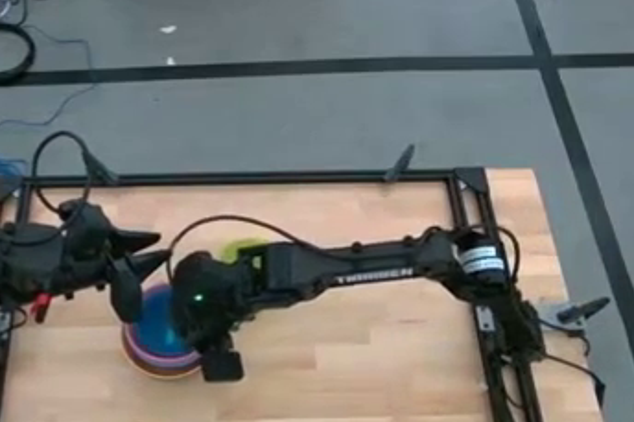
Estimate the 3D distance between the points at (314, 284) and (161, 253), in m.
0.204
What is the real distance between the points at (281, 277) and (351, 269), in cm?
8.4
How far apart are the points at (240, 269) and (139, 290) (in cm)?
13.6
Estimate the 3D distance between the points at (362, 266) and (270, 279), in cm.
11.1
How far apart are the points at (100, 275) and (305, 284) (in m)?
0.253
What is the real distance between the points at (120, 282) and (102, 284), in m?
0.069
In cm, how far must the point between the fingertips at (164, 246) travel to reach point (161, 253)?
2.8
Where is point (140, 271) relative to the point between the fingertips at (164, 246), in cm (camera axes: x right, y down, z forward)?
-2.7, 3.4, -3.6
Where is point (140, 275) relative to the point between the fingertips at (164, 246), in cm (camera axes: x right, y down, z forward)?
-2.7, 3.9, -3.5
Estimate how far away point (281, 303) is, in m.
0.721
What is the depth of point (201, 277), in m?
0.725
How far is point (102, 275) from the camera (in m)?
0.731
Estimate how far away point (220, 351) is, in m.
0.828
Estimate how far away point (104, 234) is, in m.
0.698
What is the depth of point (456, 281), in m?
0.698
